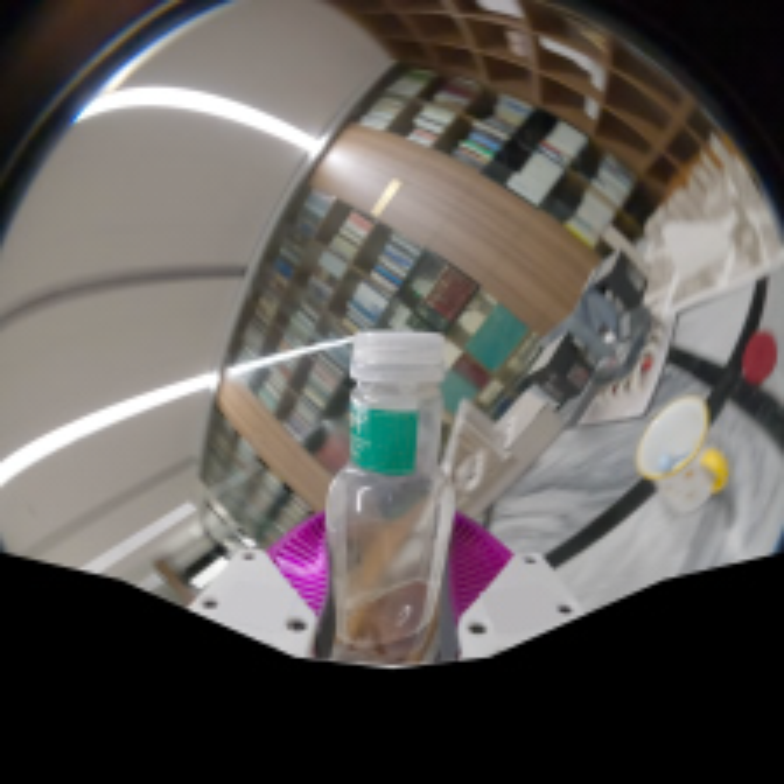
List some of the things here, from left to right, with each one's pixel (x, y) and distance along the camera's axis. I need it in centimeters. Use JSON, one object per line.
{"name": "book", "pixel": [330, 264], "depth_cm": 245.5}
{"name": "book", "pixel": [341, 246], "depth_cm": 237.1}
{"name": "book", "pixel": [425, 138], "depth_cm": 180.4}
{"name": "book", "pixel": [428, 267], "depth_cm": 215.2}
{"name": "book", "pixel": [453, 288], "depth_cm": 212.5}
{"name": "book", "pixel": [470, 320], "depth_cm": 214.6}
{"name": "book", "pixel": [477, 376], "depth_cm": 223.3}
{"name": "book", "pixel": [481, 138], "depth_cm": 165.5}
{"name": "book", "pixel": [498, 334], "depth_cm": 209.0}
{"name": "book", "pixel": [540, 173], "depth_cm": 159.2}

